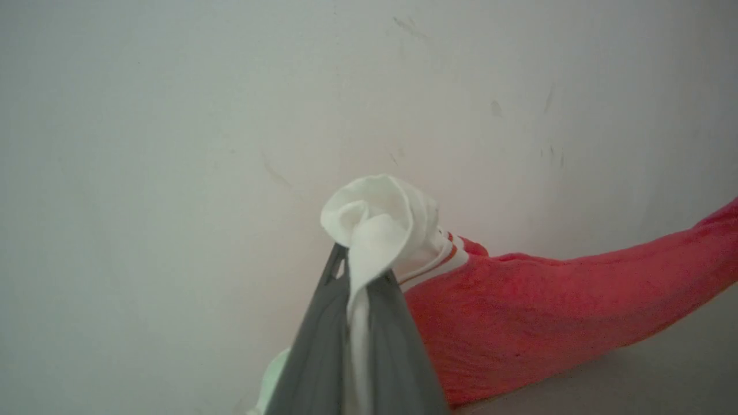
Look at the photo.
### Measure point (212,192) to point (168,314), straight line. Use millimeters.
Roughly 127 mm.

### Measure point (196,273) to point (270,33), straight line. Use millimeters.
Roughly 211 mm.

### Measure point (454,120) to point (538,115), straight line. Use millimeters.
Roughly 94 mm.

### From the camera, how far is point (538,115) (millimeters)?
Point (538,115) sits about 269 mm away.

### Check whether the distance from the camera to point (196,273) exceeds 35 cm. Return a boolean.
False

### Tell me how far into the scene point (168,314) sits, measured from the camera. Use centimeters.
Estimated at 25.4 cm.

